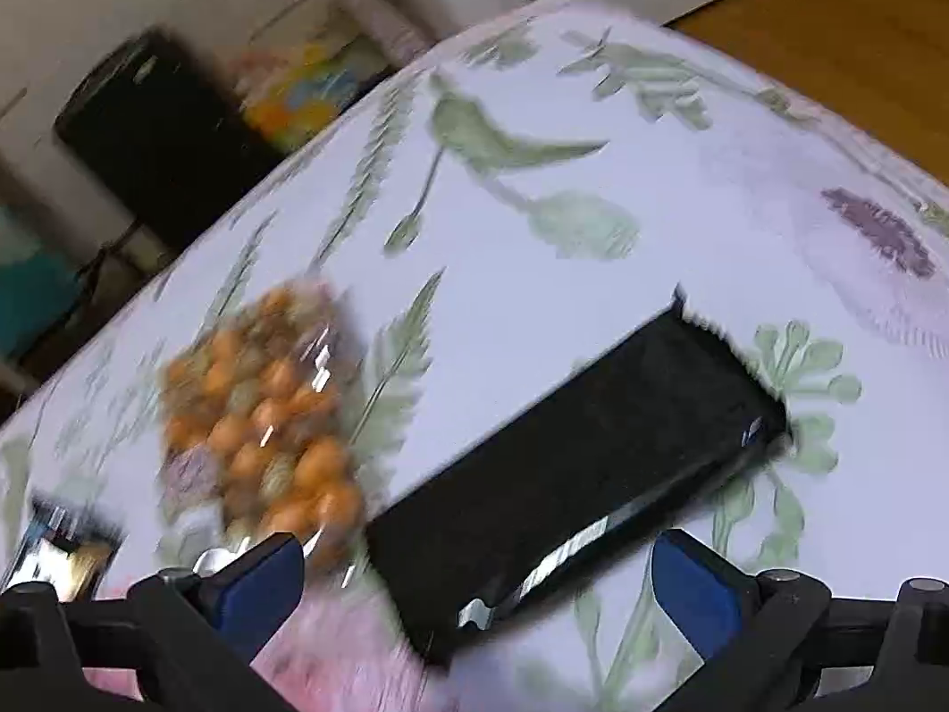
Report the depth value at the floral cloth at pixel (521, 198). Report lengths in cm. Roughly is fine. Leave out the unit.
27
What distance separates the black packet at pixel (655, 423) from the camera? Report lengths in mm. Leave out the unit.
166
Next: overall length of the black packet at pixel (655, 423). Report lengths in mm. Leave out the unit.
112
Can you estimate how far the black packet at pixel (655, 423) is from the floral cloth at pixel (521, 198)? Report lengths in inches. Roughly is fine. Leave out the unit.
6
